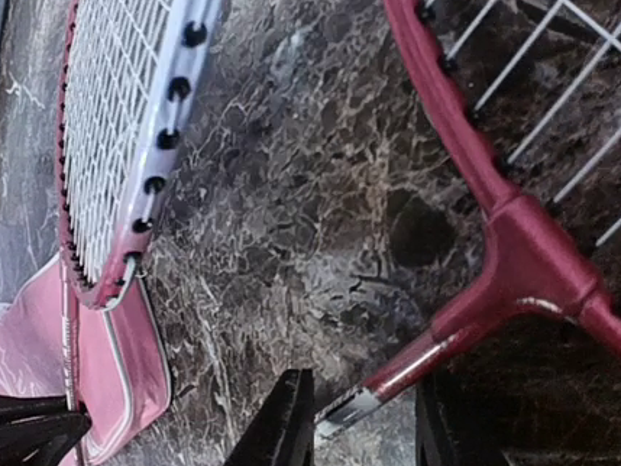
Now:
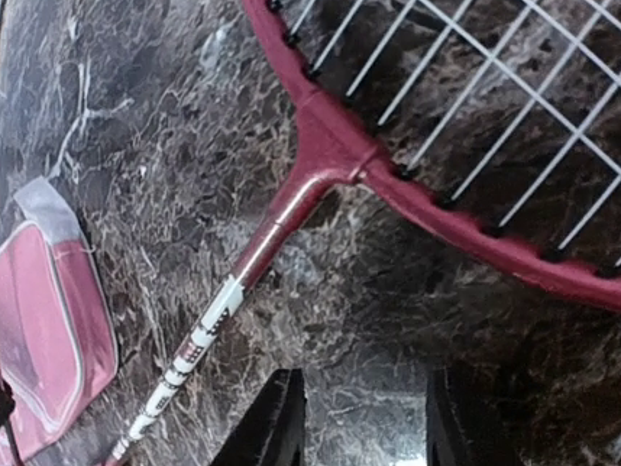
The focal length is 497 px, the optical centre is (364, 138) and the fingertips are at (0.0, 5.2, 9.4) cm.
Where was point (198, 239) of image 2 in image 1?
[271, 273]
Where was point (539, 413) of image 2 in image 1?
out of view
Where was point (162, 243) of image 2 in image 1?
[227, 274]
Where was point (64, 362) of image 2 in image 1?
[111, 392]
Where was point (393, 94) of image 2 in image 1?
[526, 115]
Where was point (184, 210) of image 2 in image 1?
[254, 239]
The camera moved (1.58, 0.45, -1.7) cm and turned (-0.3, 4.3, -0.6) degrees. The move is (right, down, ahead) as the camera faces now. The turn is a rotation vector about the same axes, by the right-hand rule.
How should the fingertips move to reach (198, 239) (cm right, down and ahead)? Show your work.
Same point in image 1: (271, 273)
Lens distortion: too large to triangulate
Depth ≈ 14.3 cm
Right of the camera ≈ -5.0 cm
Down from the camera ≈ 3.1 cm
Offset = (right, down, depth) - fingertips = (-5.0, 3.1, 14.3) - (0.0, 5.2, 9.4) = (-5.0, -2.1, 4.9) cm
Is that point where the fingertips would close? no
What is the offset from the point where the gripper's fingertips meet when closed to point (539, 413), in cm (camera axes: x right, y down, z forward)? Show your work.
Same point in image 1: out of view, so can't triangulate
Depth ≈ 8.4 cm
Right of the camera ≈ 3.4 cm
Down from the camera ≈ 5.4 cm
Offset = (right, down, depth) - fingertips = (3.4, 5.4, 8.4) - (0.0, 5.2, 9.4) = (3.4, 0.2, -1.0) cm
Is that point where the fingertips would close? maybe
